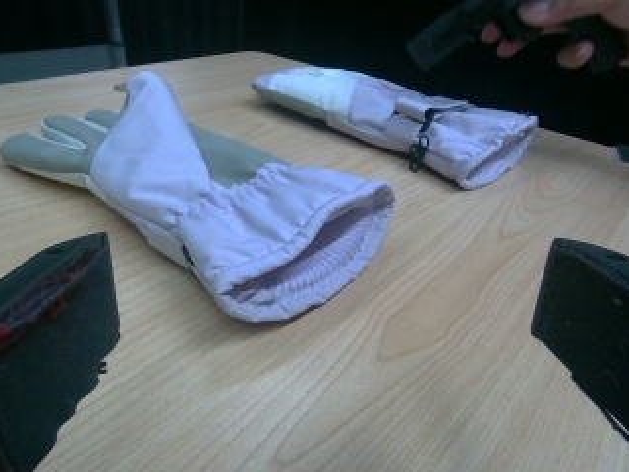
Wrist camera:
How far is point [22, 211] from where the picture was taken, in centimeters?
22.9 centimeters or so.
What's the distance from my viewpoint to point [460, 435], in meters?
Estimated at 0.147 meters.
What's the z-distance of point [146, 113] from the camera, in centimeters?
23.6 centimeters or so.
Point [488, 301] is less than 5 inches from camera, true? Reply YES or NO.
NO
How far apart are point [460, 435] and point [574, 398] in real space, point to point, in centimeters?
Looks like 5.2 centimeters.
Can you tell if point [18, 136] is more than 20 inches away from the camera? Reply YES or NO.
NO
